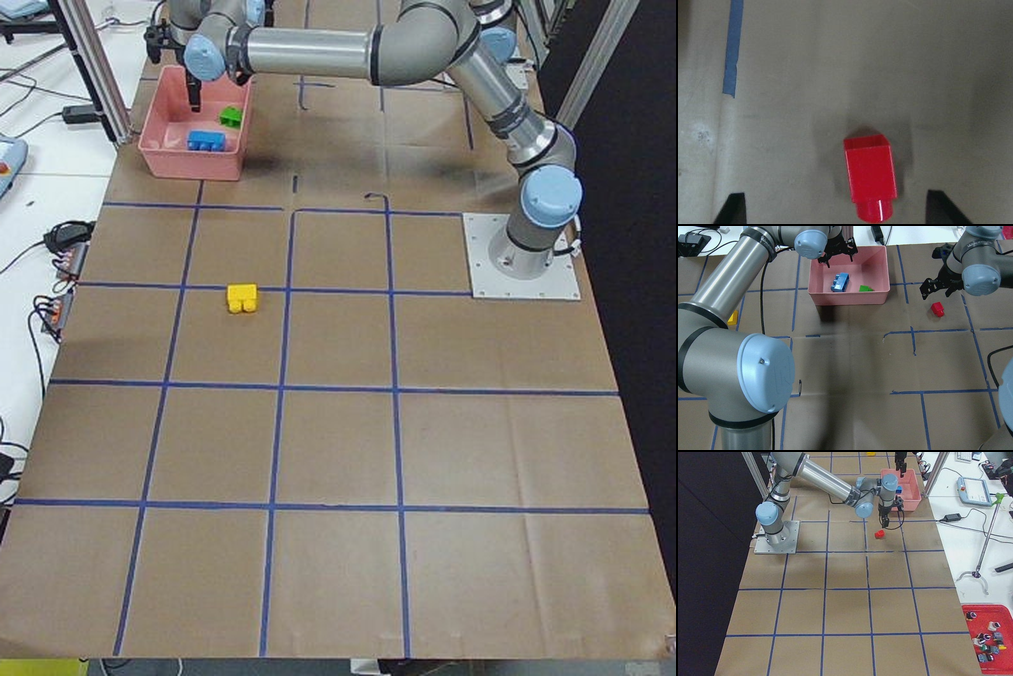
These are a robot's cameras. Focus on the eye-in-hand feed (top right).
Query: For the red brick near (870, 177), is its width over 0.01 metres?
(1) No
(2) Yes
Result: (2) Yes
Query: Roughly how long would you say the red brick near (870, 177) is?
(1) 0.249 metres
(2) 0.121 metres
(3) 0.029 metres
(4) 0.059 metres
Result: (4) 0.059 metres
